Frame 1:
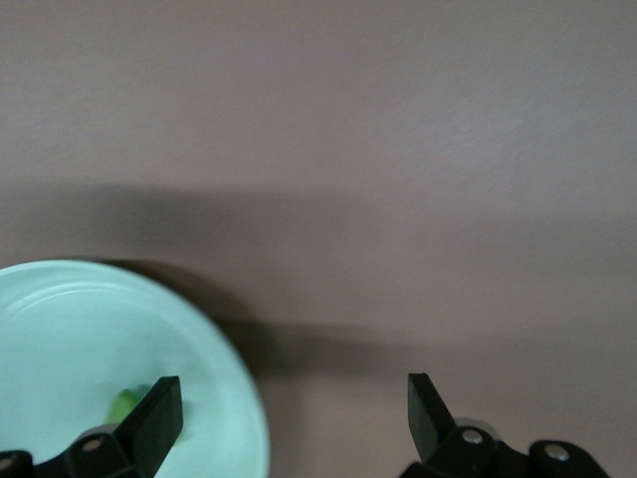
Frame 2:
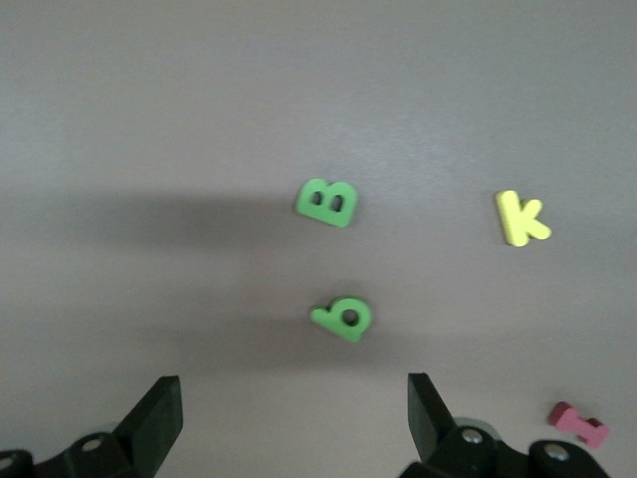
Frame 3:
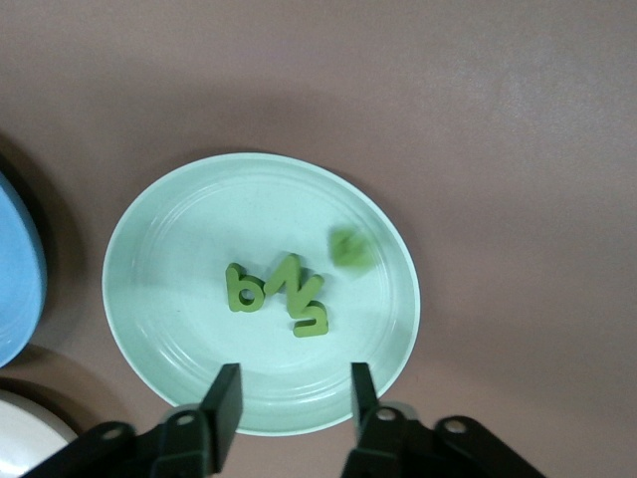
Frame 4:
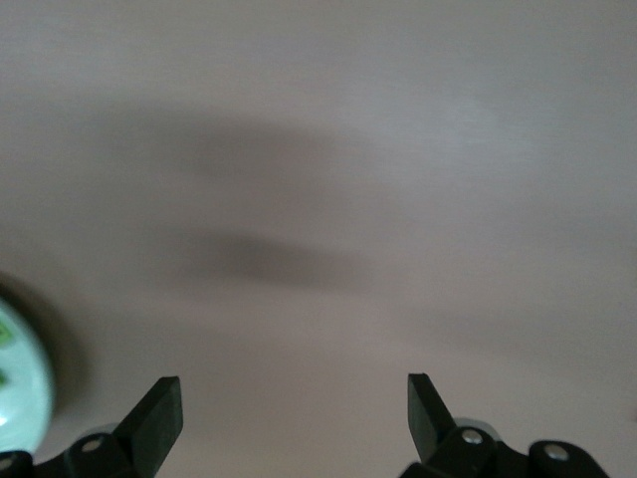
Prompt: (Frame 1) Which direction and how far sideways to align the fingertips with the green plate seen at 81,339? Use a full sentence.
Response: I need to move sideways to line up with the green plate seen at 81,339, and the move is 12.3 centimeters left.

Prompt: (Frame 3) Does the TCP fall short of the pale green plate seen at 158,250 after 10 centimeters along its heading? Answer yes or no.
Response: no

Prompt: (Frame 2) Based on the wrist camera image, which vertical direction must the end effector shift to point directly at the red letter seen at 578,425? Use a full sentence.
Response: To be aimed dead at the red letter seen at 578,425, I should move in my camera view down.

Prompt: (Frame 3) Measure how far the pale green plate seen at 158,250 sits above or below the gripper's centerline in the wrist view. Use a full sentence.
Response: Measured in the wrist cam image, the pale green plate seen at 158,250's vertical distance from the end effector's aim line is 4.4 centimeters up.

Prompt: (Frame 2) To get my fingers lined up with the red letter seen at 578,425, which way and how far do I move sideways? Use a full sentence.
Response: The left-right offset of the red letter seen at 578,425 with respect to the end effector is 17.1 centimeters right.

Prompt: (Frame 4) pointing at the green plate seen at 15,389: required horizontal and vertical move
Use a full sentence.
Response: Getting the TCP in line with the green plate seen at 15,389 takes 24.5 centimeters left and 8.4 centimeters down.

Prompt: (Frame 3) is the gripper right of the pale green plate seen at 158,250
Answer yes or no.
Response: yes

